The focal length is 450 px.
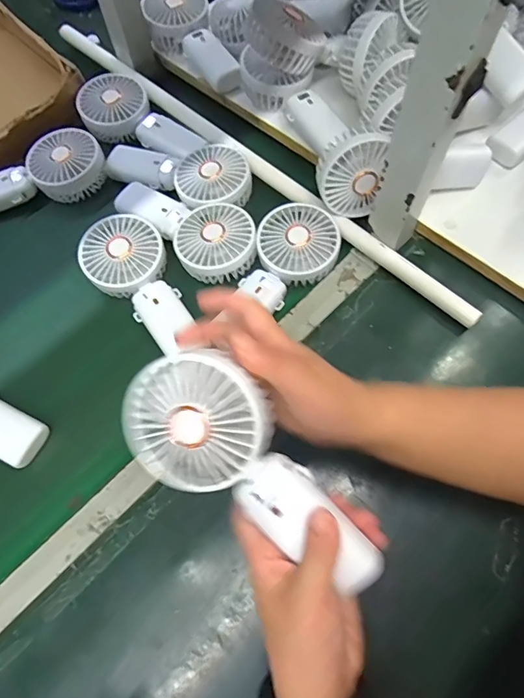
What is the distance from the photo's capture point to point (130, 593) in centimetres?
37.2

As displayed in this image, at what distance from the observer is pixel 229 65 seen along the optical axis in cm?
56.1

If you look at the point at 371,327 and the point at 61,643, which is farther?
the point at 371,327

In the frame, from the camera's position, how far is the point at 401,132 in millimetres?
365

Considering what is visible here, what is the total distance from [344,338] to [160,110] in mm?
394

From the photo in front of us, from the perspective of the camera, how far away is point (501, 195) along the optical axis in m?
0.49

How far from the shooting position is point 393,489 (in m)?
0.42

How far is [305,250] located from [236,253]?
0.242 feet

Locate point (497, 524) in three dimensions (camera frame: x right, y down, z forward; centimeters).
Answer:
(20.5, 15.3, 38.8)

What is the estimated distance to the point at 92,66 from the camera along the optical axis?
64.1cm

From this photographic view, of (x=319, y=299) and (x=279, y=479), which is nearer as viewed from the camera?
(x=279, y=479)

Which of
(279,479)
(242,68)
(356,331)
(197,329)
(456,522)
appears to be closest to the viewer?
(279,479)

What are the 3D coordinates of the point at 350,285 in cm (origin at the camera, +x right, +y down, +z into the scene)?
(9.7, -6.9, 48.8)

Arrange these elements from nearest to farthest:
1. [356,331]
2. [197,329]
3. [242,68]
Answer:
[197,329]
[356,331]
[242,68]

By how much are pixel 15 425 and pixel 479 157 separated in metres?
0.55

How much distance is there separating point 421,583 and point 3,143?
0.65m

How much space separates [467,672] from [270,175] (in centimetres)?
51.7

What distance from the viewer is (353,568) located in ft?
0.88

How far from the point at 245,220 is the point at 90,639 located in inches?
16.18

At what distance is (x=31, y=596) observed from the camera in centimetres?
37.9

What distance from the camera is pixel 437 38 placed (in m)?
0.29

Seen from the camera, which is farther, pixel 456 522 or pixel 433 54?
pixel 456 522

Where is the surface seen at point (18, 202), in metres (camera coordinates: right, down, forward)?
(-0.291, -0.175, 0.534)
